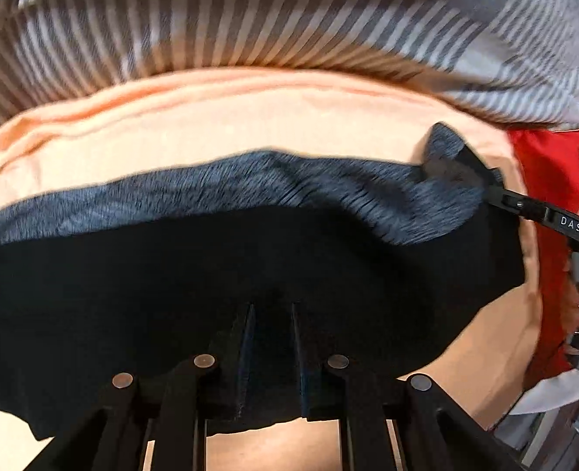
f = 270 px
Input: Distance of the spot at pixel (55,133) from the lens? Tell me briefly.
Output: Looking through the camera, the spot at pixel (55,133) is about 150mm away.
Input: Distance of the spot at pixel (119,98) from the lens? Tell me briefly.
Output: Looking through the camera, the spot at pixel (119,98) is about 164mm away.
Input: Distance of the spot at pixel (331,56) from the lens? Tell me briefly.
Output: Looking through the camera, the spot at pixel (331,56) is about 179mm away.
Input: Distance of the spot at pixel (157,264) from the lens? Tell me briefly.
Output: Looking through the camera, the spot at pixel (157,264) is about 155mm away.
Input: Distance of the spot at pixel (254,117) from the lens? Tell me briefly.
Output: Looking through the camera, the spot at pixel (254,117) is about 189mm away.
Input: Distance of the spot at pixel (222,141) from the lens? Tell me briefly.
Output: Looking through the camera, the spot at pixel (222,141) is about 187mm away.
